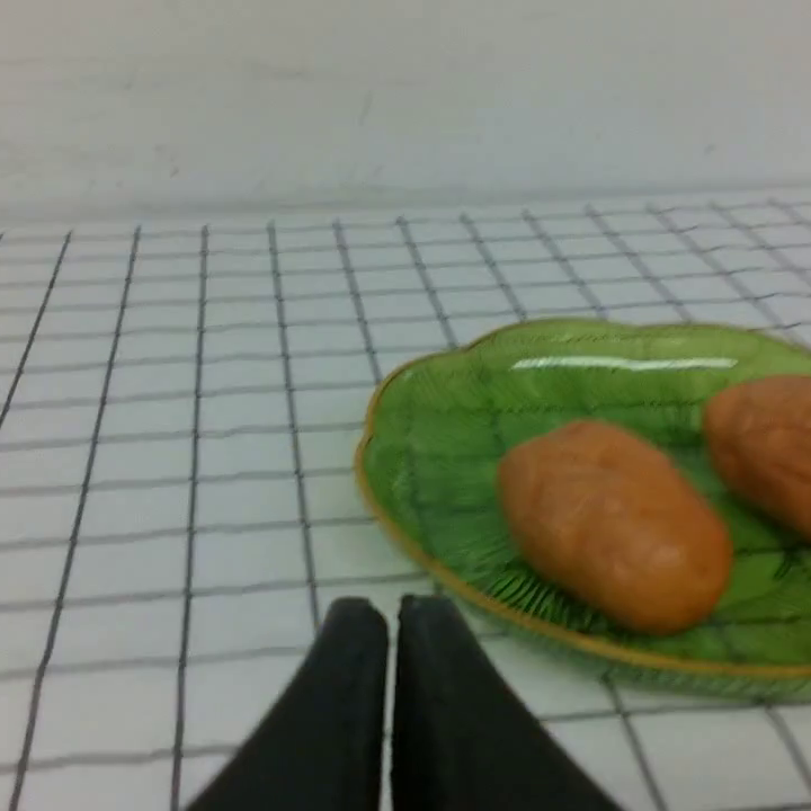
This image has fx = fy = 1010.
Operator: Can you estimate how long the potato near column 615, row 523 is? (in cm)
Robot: Estimated 8.7 cm.
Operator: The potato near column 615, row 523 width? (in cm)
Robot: 6.2 cm, roughly.
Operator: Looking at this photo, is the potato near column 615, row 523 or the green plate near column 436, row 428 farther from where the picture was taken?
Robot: The farther one is the green plate.
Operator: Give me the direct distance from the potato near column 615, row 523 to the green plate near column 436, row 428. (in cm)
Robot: roughly 13.8 cm
